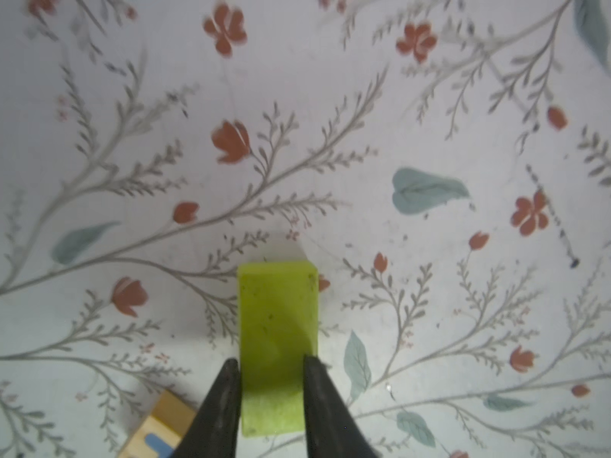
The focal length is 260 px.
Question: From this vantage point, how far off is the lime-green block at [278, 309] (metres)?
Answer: 0.093 m

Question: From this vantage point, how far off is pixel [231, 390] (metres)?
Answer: 0.074 m

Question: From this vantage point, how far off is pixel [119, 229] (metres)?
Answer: 0.098 m

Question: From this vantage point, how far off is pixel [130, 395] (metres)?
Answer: 0.107 m

